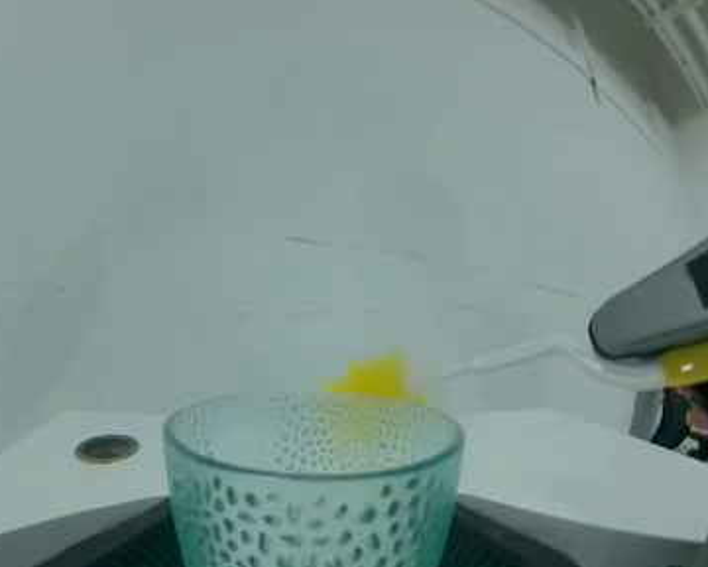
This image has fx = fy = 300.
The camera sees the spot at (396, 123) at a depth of 28.3 in.
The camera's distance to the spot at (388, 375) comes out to 7.8 in.
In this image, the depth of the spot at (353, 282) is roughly 25.2 in.
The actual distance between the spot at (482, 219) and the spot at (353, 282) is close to 15.9 in.
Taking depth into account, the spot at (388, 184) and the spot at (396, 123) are 6.6 in apart.
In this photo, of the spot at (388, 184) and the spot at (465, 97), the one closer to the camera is the spot at (388, 184).
